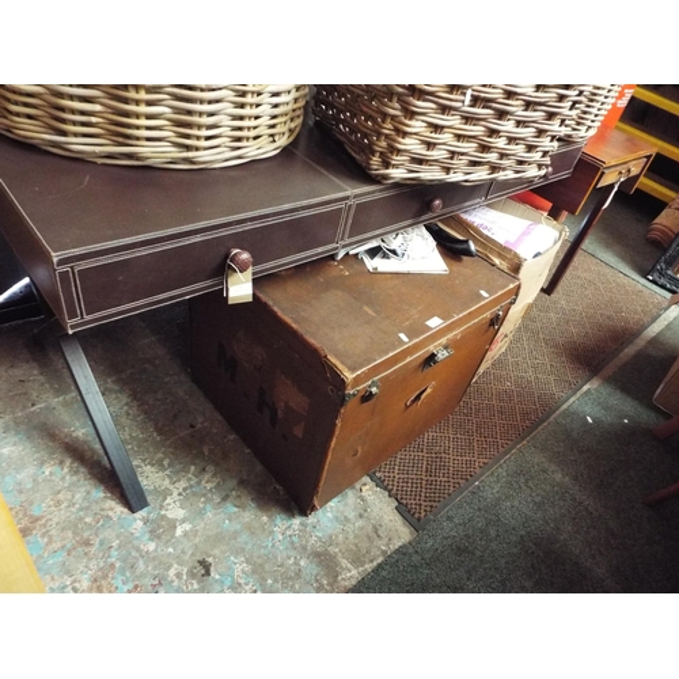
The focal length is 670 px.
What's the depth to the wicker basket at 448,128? Estimated at 121.9 centimetres.
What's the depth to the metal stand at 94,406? Estimated at 140.5 centimetres.
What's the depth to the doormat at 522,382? Estimated at 204.7 centimetres.
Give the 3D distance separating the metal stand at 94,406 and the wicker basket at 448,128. Around 90.2 centimetres.
